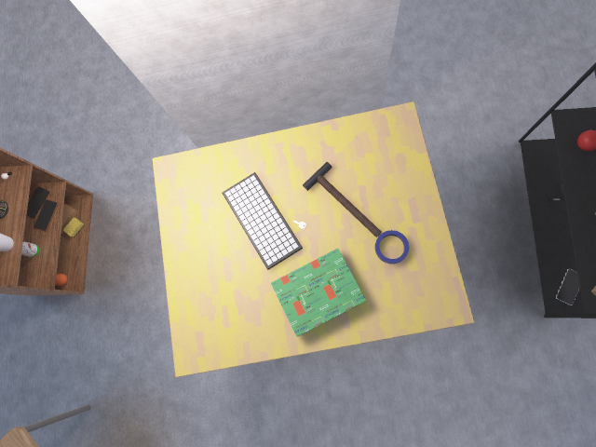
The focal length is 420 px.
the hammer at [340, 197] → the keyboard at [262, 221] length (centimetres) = 26
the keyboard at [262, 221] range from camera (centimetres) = 134
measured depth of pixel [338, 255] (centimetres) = 125
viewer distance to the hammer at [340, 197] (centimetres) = 132
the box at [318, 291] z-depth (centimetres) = 123
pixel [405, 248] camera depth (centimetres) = 126
